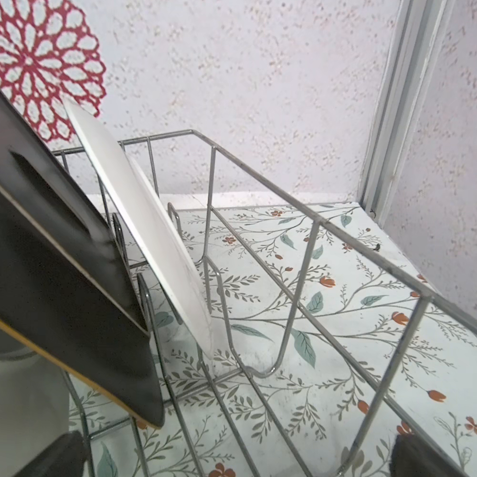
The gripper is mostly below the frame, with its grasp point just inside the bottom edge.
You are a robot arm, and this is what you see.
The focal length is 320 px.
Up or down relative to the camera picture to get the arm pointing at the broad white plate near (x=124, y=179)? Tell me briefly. Up from the camera's view.
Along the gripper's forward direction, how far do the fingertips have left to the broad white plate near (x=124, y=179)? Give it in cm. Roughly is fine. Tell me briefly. 10 cm in the pointing direction.
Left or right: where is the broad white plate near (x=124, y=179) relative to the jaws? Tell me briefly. It's left for the broad white plate near (x=124, y=179).
